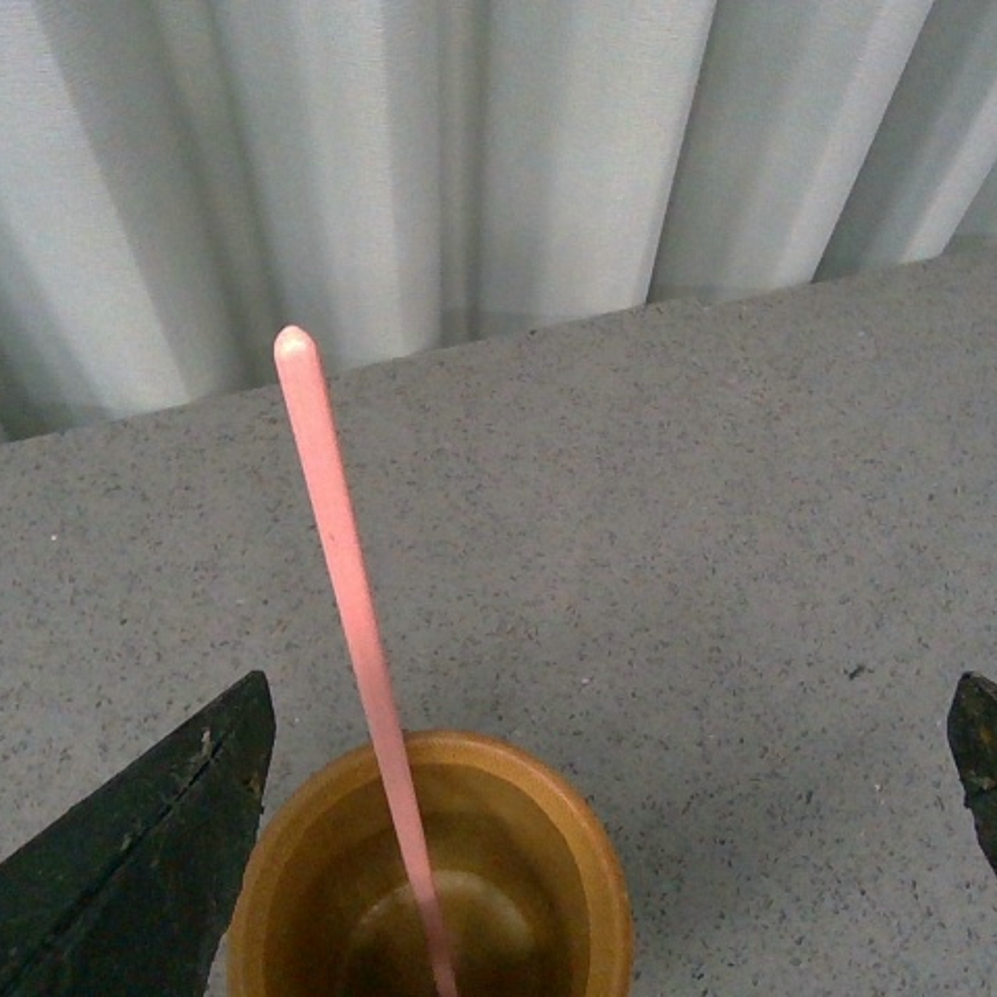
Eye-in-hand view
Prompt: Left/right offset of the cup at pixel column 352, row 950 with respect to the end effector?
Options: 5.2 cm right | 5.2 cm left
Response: 5.2 cm left

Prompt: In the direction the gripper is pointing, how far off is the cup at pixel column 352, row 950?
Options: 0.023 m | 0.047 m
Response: 0.047 m

